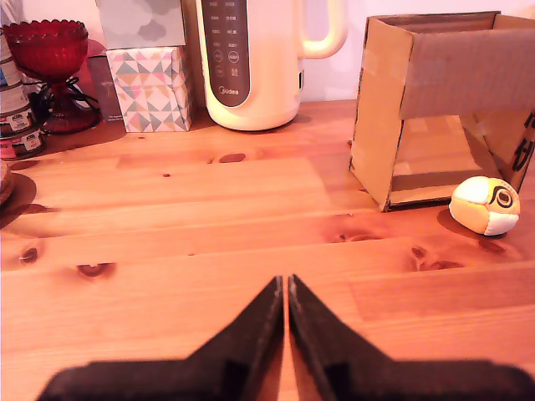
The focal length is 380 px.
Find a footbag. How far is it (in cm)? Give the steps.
Location: (485, 204)
Opposite edges: (477, 233), (493, 178)
Size in the image = sqrt((493 - 477)^2 + (233 - 178)^2) = 57 px
Physical size ≈ 5.4 cm
Depth = focal length * physical size / size in the image = 380 * 5.4 / 57 = 36.0 cm
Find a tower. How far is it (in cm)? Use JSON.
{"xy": [443, 100], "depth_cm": 34.6}
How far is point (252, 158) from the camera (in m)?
0.522
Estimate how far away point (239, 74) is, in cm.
54.3
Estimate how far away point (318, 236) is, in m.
0.373
